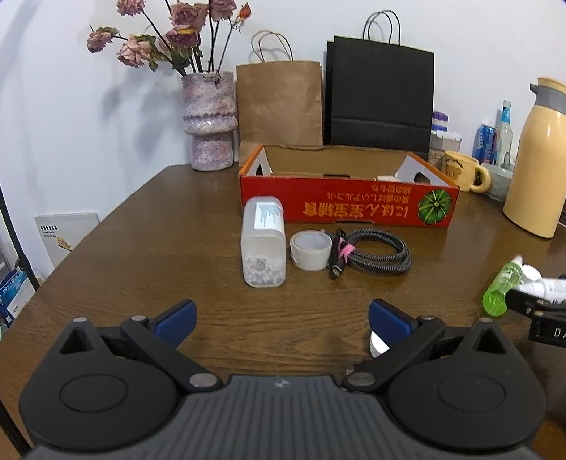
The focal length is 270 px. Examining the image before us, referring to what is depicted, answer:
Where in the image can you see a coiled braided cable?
[371,251]

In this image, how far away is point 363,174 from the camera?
568 millimetres

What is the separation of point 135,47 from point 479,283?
2.255 ft

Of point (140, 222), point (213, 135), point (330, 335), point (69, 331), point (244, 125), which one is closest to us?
point (69, 331)

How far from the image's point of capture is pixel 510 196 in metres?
0.405

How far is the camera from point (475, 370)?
5.2cm

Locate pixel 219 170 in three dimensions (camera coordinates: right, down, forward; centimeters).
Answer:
(-15.3, -14.4, 62.6)

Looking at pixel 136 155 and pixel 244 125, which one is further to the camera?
pixel 136 155

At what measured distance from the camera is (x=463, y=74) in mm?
566

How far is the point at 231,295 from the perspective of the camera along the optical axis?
10.12 inches

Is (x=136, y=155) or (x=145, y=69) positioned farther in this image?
(x=136, y=155)

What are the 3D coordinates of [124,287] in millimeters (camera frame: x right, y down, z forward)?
(-178, 64, 260)

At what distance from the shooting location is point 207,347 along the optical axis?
0.201 metres

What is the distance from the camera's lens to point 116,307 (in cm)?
23.2

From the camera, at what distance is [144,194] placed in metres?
0.506

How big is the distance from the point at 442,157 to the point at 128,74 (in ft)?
2.945

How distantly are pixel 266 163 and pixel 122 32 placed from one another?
0.622 metres

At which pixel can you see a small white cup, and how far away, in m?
[309,249], 0.294 m

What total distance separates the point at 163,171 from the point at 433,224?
62.2 cm
